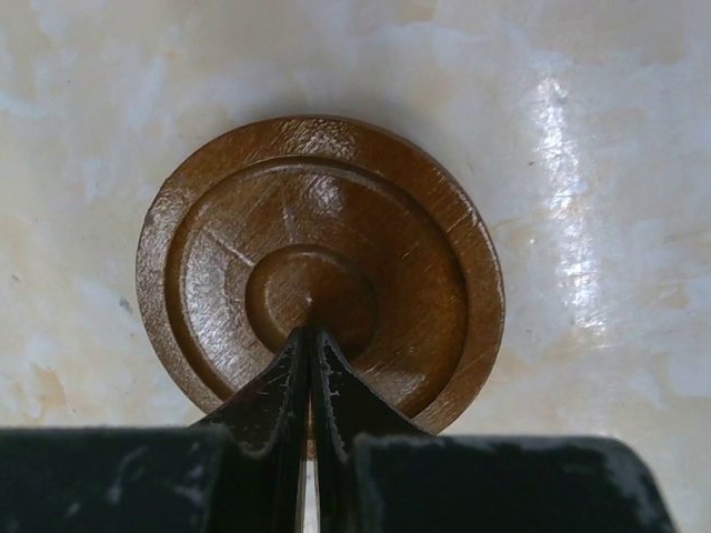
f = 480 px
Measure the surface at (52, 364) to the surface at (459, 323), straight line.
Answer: Going straight from the surface at (52, 364) to the surface at (459, 323) covers 153 millimeters.
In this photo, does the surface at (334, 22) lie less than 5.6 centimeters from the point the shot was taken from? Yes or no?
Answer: No
